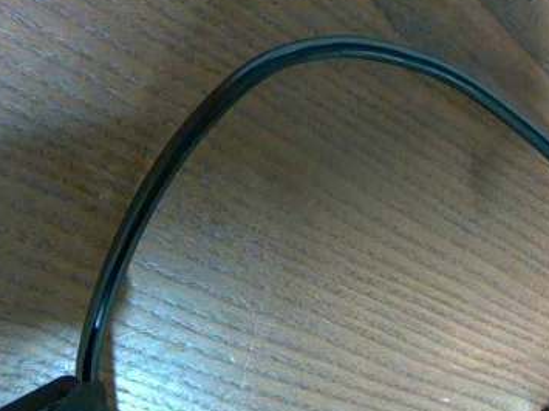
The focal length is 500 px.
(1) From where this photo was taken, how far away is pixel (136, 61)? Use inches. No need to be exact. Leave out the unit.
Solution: 4
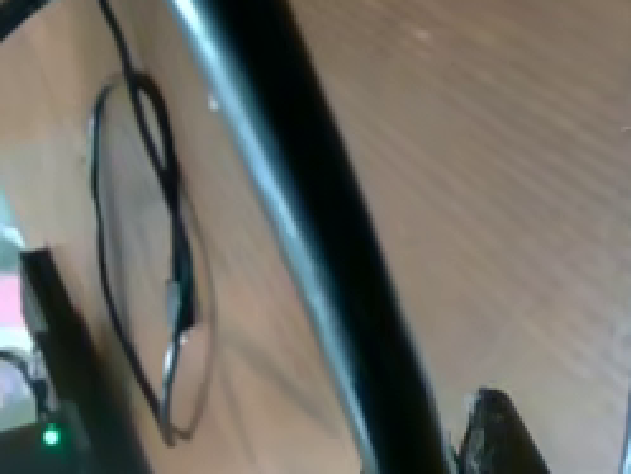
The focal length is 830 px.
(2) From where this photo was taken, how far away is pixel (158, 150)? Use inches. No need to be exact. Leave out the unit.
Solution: 15
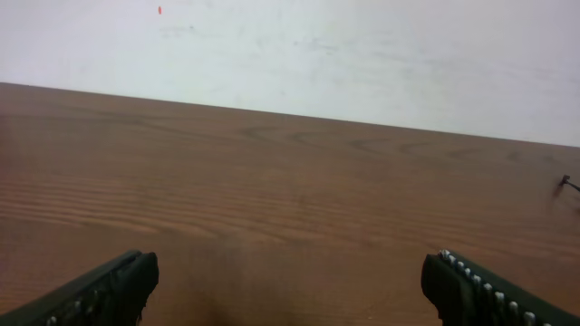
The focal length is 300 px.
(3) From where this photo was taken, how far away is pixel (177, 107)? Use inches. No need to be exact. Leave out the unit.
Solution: 22
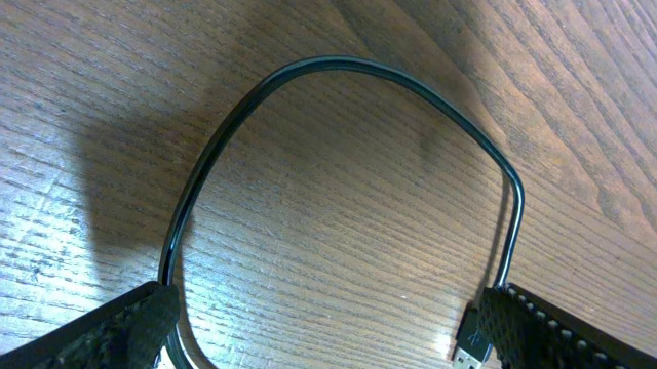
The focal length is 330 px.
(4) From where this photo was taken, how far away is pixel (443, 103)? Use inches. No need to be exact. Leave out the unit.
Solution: 5
